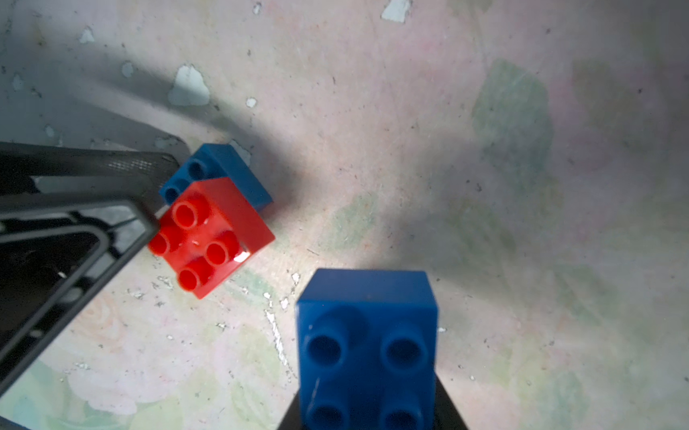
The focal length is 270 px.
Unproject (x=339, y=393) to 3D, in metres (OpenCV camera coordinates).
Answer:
(-0.001, 0.040, 0.065)

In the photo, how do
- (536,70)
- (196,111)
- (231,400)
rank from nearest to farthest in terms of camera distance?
(536,70), (196,111), (231,400)

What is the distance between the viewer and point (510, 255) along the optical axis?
121 mm

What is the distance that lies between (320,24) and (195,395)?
0.675ft

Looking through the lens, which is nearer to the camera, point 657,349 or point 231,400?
point 657,349

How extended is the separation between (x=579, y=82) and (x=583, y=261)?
0.07 meters

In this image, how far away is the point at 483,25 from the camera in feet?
0.35

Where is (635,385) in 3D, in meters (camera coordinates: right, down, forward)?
(0.143, 0.078, 0.122)

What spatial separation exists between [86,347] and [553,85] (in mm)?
288

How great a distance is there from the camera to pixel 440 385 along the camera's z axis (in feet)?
0.26

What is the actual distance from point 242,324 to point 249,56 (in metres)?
0.13

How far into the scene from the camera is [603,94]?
0.10 m

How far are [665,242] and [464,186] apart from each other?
8.9 centimetres

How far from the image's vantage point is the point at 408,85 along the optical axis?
116 millimetres

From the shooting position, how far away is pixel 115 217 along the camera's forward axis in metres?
0.09

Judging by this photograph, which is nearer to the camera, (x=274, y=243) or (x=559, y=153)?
(x=559, y=153)

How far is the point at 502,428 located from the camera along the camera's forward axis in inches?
5.48

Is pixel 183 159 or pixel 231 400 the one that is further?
pixel 231 400

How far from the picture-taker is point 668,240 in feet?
0.35

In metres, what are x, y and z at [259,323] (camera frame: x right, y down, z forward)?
(-0.047, 0.057, 0.154)

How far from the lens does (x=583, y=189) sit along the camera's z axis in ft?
0.36

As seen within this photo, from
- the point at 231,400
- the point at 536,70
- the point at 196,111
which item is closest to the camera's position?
the point at 536,70

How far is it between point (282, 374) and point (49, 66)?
0.626 feet
